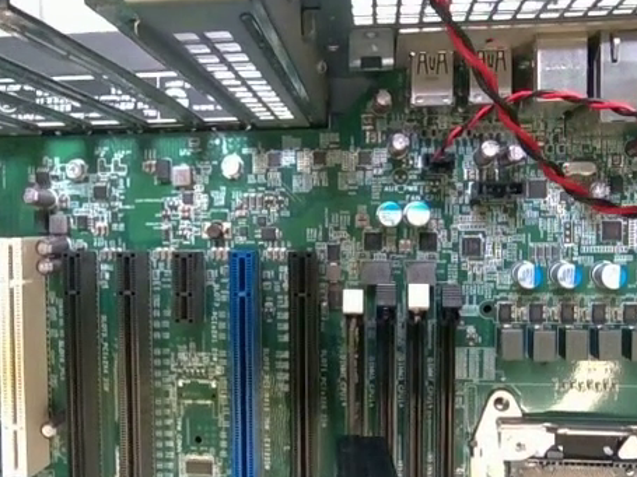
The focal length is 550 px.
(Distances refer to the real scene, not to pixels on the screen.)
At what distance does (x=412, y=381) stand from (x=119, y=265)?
10.9 cm

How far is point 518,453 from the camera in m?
0.184

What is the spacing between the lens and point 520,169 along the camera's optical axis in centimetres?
18.6

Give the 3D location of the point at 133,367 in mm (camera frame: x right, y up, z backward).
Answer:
(-65, -46, -194)

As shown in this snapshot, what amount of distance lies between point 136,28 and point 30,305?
0.135 metres

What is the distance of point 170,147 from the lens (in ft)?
0.655

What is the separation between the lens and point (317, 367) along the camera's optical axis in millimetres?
191

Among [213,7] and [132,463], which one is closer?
[213,7]

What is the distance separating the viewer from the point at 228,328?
19.8cm

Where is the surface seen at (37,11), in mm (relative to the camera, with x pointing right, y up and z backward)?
(-49, 39, -95)

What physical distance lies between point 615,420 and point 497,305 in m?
0.056

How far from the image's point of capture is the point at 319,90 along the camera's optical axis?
171mm

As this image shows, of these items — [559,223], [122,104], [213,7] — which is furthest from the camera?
[559,223]

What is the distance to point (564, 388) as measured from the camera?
18.6cm

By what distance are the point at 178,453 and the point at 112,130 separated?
0.121 meters

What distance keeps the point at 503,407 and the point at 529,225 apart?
0.209ft

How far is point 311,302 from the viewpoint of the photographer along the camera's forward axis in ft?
0.619

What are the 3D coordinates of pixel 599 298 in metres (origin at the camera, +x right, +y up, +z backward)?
(0.095, -0.020, -0.185)

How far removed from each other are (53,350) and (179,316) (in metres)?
0.056

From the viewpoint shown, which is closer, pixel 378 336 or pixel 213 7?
pixel 213 7

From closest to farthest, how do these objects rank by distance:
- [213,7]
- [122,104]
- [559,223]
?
[213,7], [122,104], [559,223]

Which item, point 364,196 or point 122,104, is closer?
point 122,104

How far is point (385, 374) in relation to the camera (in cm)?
19.0
